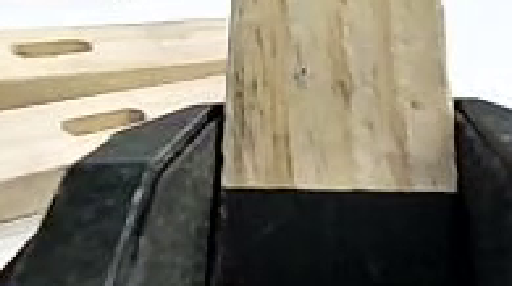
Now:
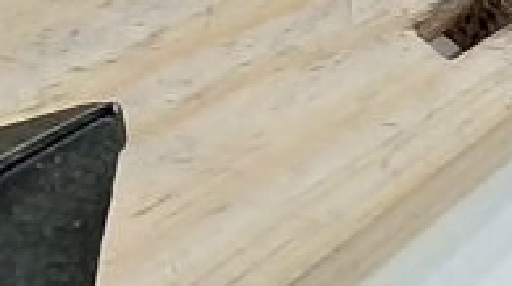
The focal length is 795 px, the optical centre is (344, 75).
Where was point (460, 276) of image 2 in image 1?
out of view
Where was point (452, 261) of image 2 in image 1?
out of view
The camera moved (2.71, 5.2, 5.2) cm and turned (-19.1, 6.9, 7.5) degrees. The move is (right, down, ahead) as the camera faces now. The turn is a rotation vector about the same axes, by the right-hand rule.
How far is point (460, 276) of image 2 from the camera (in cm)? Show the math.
In image 1: out of view, so can't triangulate
Depth by eye ≈ 16.8 cm
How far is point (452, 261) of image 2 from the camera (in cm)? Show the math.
In image 1: out of view, so can't triangulate
Depth by eye ≈ 17.0 cm
